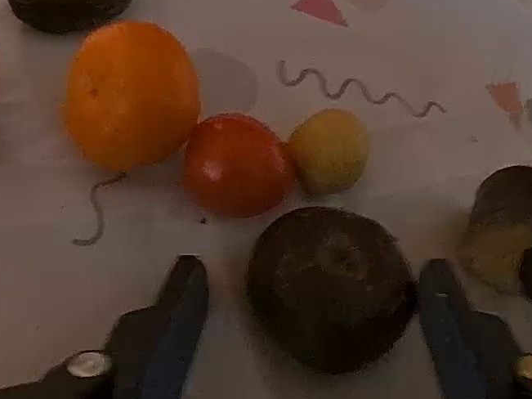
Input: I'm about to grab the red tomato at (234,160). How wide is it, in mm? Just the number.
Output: 29
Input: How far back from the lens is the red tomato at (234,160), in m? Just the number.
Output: 0.130
